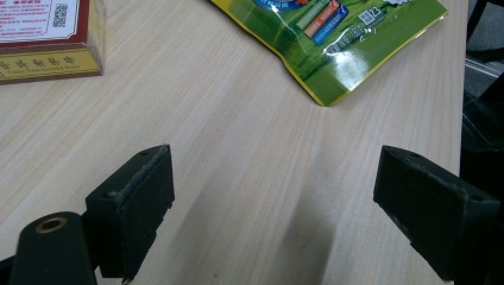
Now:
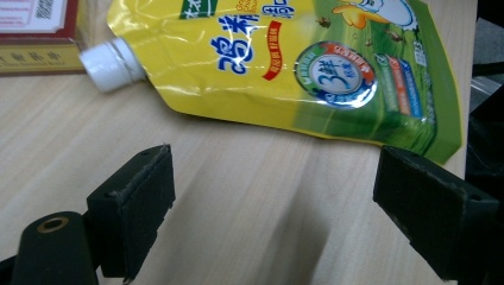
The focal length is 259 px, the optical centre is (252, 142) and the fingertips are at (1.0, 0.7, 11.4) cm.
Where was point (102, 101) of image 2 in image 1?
[109, 99]
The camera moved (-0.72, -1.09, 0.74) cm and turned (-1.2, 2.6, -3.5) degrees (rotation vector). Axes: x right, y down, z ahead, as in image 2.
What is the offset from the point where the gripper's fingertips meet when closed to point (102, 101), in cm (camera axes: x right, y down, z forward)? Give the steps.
Match in image 1: (109, 99)
Lens distortion: small
With the camera's turn undone = (109, 99) rotated by (1.2, -2.6, 3.5) degrees = (96, 83)
Disparity in y = 83 - 101 = -18 px
Pixels from centre = 83 - 142 = -59 px
Depth = (focal length · move down - pixels from centre · move ahead) / disparity = (259 · (-1.09) - (-59) · 0.74) / (-18) = (-282.31 - (-43.66)) / (-18) = -238.65 / (-18) = 13.3 cm
Right of the camera = (x - centre x) · depth / focal length = (102 - 252) · 13.3 / 259 = -7.7 cm
Down from the camera = (y - centre y) · depth / focal length = (101 - 142) · 13.3 / 259 = -2.1 cm
Offset = (right, down, depth) - fingertips = (-7.7, -2.1, 13.3) - (1.0, 0.7, 11.4) = (-8.7, -2.8, 1.9) cm
Is that point where the fingertips would close? no
